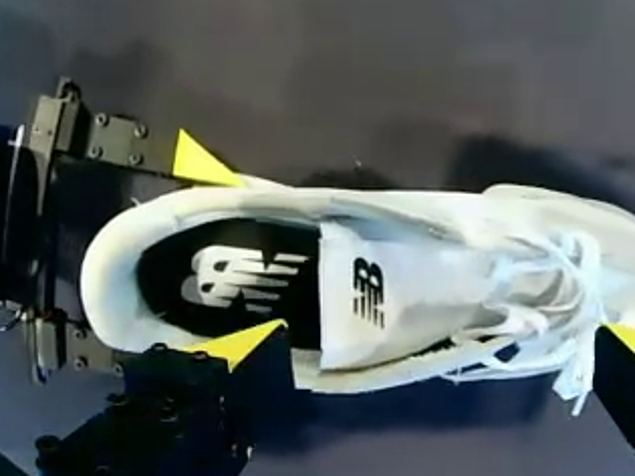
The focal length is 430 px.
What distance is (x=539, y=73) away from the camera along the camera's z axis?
23.2 cm

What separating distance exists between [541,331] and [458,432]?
0.12 m

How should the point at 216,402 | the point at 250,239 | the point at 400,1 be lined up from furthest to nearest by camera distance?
the point at 400,1
the point at 250,239
the point at 216,402

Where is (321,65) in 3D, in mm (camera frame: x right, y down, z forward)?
(-1, -98, 232)

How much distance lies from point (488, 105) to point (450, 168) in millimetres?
48

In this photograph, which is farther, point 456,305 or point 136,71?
point 136,71

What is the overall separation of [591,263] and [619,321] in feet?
0.18

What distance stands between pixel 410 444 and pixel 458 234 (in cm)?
16.3

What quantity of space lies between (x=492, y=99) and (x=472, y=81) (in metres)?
0.02

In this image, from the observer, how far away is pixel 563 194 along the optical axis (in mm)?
222

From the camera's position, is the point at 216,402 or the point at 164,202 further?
the point at 164,202

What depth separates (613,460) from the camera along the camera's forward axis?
0.795 ft

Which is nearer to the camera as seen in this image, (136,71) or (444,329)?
(444,329)

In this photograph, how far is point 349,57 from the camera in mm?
232

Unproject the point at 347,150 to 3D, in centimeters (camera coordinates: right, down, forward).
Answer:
(1.6, -4.9, 23.4)

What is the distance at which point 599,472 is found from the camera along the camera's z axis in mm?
243

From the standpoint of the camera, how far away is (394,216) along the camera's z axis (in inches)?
5.49

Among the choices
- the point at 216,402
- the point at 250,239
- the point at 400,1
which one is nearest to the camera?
the point at 216,402

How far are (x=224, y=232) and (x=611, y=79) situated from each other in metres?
0.27

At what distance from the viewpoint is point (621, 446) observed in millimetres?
242

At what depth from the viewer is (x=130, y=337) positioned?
138mm

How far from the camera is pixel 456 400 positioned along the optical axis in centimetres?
23.9

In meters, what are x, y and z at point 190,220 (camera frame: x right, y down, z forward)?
(-0.045, -0.005, 0.144)
